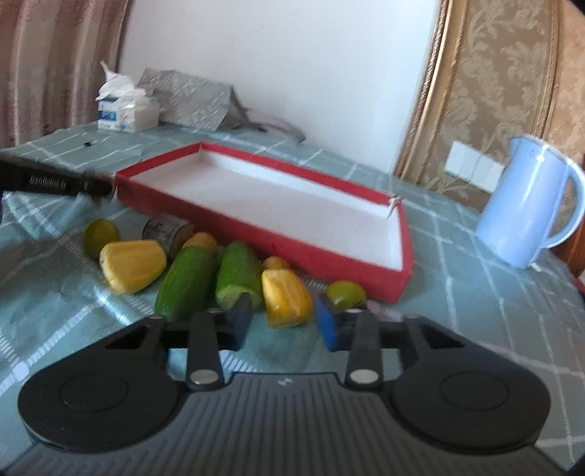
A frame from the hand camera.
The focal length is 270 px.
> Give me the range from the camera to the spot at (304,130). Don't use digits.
eight hundred twenty-three millimetres
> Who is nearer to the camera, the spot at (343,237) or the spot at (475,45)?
the spot at (343,237)
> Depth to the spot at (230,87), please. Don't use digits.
five hundred forty millimetres
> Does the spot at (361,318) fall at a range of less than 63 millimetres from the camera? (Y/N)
N
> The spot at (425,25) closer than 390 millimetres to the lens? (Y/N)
N
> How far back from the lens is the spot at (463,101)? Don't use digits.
five hundred forty-one millimetres
